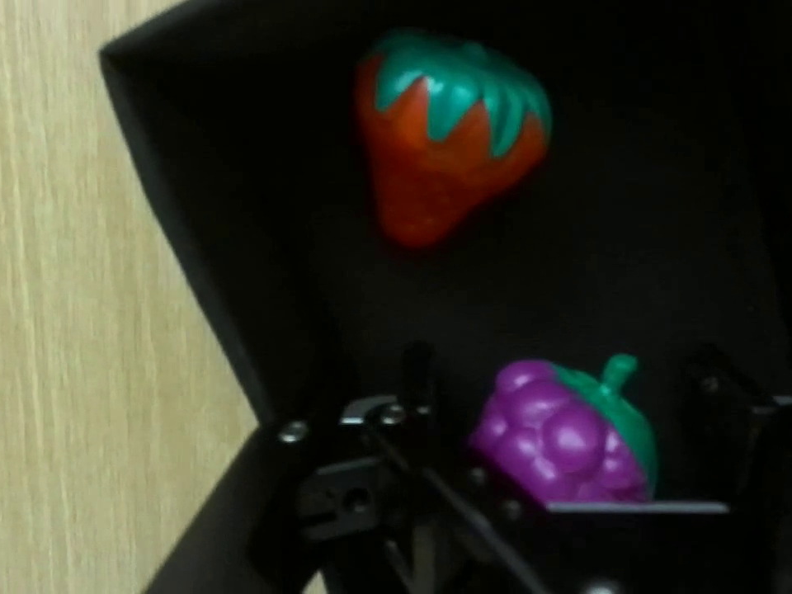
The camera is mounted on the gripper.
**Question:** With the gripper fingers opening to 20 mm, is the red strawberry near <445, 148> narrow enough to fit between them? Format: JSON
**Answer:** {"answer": false}

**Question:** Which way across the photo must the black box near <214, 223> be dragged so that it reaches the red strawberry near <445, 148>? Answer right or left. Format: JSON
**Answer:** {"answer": "right"}

